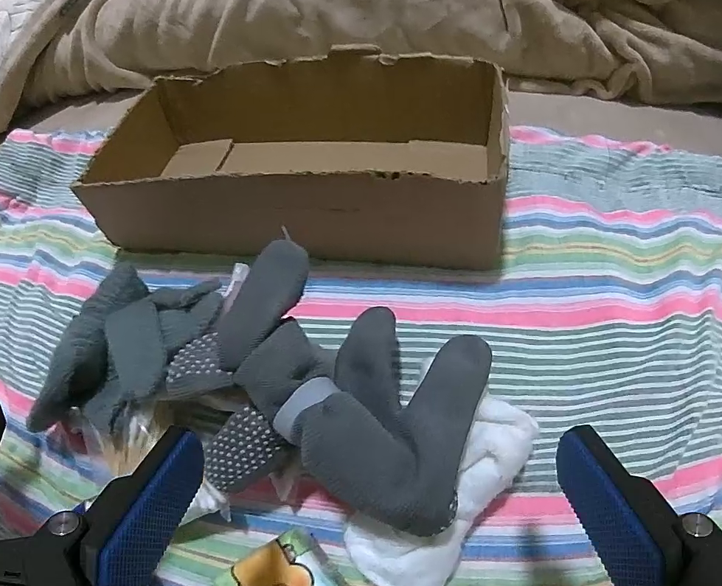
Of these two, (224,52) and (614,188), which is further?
(224,52)

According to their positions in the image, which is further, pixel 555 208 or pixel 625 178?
pixel 625 178

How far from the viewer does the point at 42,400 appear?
0.182 m

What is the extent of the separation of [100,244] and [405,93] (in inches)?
9.53

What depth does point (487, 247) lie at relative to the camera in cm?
22.1

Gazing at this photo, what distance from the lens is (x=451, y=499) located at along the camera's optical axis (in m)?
0.135

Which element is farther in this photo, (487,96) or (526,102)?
(526,102)

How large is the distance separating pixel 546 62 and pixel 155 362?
43.4cm

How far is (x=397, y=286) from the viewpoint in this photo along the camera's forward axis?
0.779 ft

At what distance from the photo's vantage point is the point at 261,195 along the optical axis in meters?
0.217

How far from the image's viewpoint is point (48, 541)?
0.060m

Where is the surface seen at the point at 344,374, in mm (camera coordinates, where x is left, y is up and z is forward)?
(6, -29, 159)

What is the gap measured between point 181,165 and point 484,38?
305 millimetres

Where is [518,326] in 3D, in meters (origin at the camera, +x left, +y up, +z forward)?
(-0.077, -0.016, 0.213)

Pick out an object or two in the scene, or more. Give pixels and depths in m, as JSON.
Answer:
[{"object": "empty cardboard box", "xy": [306, 185], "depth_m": 0.205}, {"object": "white cloth", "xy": [422, 566], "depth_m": 0.147}]

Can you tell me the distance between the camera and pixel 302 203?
0.217 m

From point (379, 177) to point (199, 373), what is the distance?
11.1 centimetres

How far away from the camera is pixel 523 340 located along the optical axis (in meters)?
0.208
